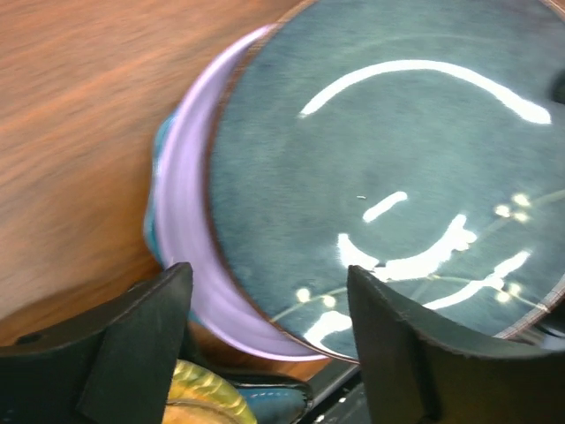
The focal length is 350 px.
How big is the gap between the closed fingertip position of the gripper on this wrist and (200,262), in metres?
0.060

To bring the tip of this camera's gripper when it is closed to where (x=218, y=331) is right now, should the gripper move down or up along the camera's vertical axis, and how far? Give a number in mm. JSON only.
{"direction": "down", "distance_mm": 39}

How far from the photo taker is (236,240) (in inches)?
7.50

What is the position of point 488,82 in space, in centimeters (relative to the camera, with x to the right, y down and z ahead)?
(10.1, -6.7, 17.2)

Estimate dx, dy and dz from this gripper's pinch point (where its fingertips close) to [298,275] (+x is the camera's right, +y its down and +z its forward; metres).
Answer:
(0.014, 0.011, 0.055)

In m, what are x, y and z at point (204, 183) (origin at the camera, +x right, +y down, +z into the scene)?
(-0.045, -0.017, 0.184)

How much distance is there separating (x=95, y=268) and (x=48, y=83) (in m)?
0.095

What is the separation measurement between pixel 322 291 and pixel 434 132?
11.0 cm

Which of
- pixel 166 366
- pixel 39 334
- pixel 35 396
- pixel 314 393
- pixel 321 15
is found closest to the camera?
pixel 35 396

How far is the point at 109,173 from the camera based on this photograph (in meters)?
0.181

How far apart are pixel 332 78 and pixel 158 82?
93 millimetres

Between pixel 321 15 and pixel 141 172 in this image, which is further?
pixel 141 172

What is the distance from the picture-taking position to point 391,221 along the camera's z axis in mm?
202

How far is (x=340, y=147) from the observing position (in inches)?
7.29

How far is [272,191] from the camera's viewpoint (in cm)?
18.8

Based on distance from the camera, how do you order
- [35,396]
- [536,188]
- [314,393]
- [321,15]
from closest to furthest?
1. [35,396]
2. [321,15]
3. [536,188]
4. [314,393]

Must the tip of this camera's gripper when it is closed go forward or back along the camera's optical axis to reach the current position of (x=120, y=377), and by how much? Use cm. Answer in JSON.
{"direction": "back", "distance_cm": 6.8}

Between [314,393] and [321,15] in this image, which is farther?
[314,393]

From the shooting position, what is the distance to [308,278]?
20.5cm

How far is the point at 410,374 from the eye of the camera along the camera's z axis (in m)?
0.073

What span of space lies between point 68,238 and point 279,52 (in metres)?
0.143

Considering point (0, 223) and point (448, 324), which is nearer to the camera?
point (448, 324)

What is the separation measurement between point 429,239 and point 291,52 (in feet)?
0.430

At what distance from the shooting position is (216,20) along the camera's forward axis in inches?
7.53

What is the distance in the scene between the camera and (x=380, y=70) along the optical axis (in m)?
0.169

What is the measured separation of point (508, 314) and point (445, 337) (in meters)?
0.160

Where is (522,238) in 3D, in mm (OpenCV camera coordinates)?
(133, 14, 194)
